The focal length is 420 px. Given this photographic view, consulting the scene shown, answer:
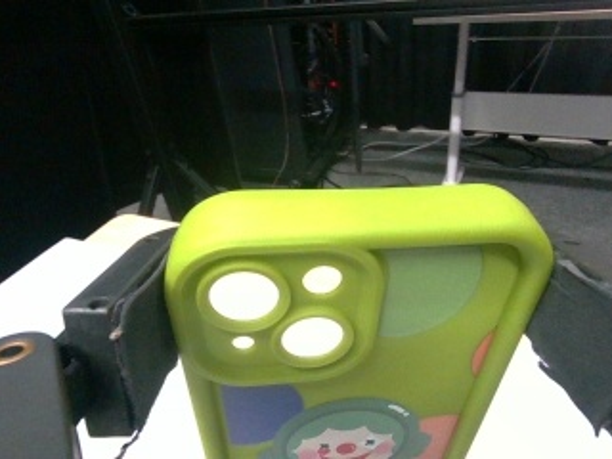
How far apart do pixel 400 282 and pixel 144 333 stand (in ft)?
0.156

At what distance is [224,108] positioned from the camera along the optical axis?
1.452m

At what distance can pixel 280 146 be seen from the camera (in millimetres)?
1582

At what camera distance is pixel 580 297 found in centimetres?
7.5

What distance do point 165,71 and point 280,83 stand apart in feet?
1.278

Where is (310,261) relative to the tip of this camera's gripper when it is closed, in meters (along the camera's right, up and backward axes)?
(-0.009, 0.003, 0.037)

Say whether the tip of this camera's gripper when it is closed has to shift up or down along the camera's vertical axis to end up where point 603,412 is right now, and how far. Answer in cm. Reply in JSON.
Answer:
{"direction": "down", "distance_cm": 2.4}

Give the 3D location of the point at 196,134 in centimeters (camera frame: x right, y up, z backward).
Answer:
(-40.2, 34.7, -152.1)

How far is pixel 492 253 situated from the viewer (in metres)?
0.078

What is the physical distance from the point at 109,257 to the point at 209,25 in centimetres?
85.9

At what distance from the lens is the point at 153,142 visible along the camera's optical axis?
1480 millimetres

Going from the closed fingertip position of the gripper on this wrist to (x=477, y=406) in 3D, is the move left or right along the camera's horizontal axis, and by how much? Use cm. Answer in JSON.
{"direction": "right", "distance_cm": 3.1}

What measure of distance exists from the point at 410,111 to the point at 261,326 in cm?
220.9

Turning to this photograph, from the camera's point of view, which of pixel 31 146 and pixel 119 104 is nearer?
pixel 31 146

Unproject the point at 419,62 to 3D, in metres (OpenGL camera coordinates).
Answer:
(0.539, 0.793, -1.954)

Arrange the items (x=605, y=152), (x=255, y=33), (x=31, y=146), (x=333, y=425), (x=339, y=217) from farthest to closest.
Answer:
1. (x=605, y=152)
2. (x=255, y=33)
3. (x=31, y=146)
4. (x=333, y=425)
5. (x=339, y=217)

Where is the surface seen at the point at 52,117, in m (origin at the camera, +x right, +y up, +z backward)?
(-0.734, 0.324, -1.201)

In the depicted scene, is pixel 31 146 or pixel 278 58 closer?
pixel 31 146

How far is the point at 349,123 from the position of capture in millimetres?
2027

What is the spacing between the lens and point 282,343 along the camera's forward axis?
0.270 ft

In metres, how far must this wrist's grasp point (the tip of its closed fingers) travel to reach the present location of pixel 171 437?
0.291

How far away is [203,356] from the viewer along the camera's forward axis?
83mm

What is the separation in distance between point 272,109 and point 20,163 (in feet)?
2.588

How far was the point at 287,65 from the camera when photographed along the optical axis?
1.412 m

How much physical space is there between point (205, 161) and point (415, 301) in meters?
1.585

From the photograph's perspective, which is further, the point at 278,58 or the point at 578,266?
the point at 278,58

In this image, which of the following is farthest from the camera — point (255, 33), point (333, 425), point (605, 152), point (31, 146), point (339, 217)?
point (605, 152)
